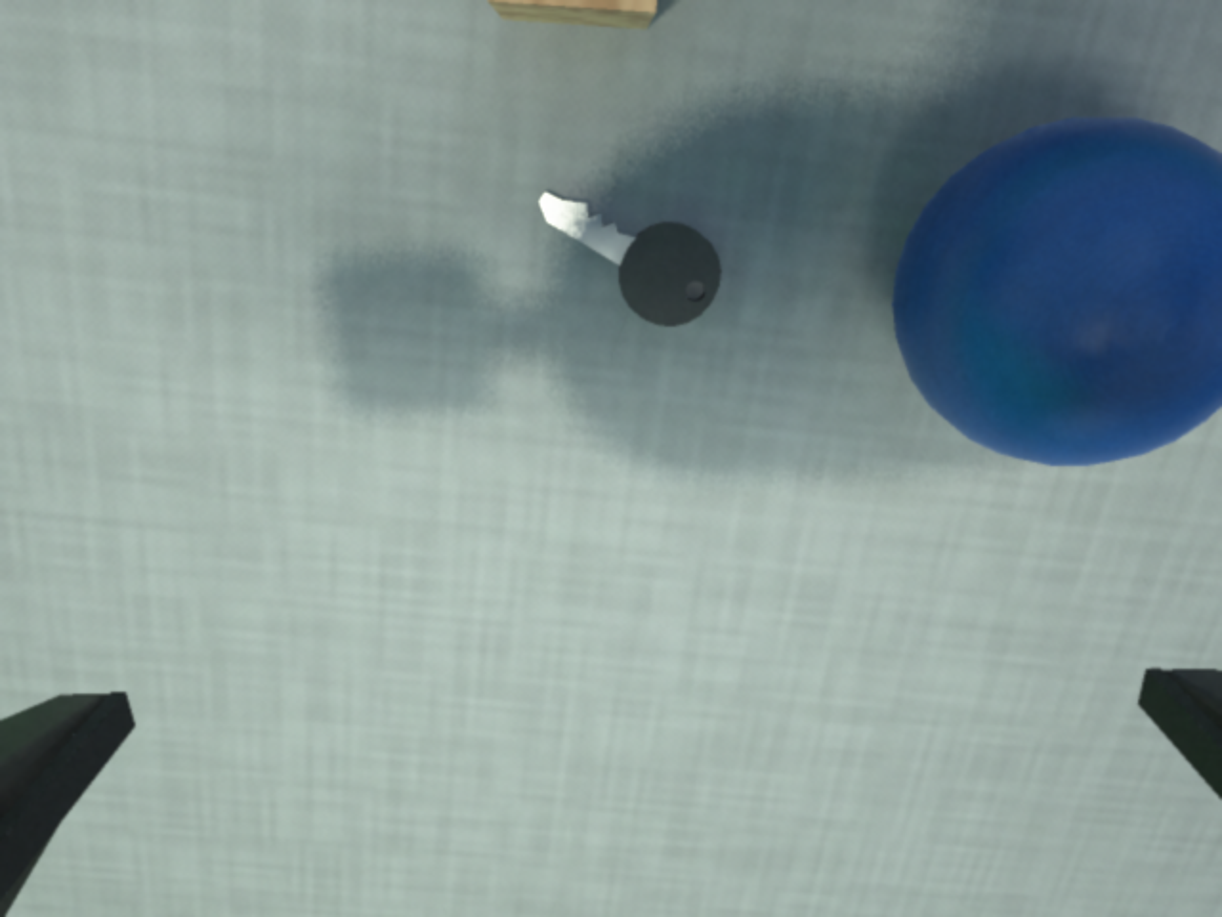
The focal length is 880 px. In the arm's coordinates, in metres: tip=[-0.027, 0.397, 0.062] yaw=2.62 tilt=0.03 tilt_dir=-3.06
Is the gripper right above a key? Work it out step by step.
Key: at (648, 260)
Spot straight below the gripper: (613, 420)
Error right in the picture ≈ 0.007 m
Error up in the picture ≈ 0.033 m
Picture right, in the arm's axes = (cos(yaw), sin(yaw)) = (cos(2.62), sin(2.62)) = (-0.867, 0.498)
Picture up, in the arm's axes = (-sin(yaw), cos(yaw)) = (-0.498, -0.867)
Move = error right × picture right + error up × picture up = 0.007 × (-0.867, 0.498) + 0.033 × (-0.498, -0.867) = (-0.023, -0.025) m
Target = tip + move = (-0.027, 0.397) + (-0.023, -0.025) = (-0.050, 0.372) m
Length of the move = √((-0.023)² + (-0.025)²) = 0.034 m
Lined up (within 0.02 m)? 0.034 ≥ 0.02, so no
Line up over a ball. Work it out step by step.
Ball: at (1070, 293)
Spot straight below the gripper: (613, 420)
Error right in the picture ≈ 0.063 m
Error up in the picture ≈ 0.034 m
Picture right, in the arm's axes = (cos(yaw), sin(yaw)) = (cos(2.62), sin(2.62)) = (-0.867, 0.498)
Picture up, in the arm's axes = (-sin(yaw), cos(yaw)) = (-0.498, -0.867)
Move = error right × picture right + error up × picture up = 0.063 × (-0.867, 0.498) + 0.034 × (-0.498, -0.867) = (-0.072, 0.002) m
Target = tip + move = (-0.027, 0.397) + (-0.072, 0.002) = (-0.099, 0.399) m
Length of the move = √((-0.072)² + 0.002²) = 0.072 m
Already lined up (within 0.02 m)? 0.072 ≥ 0.02, so no
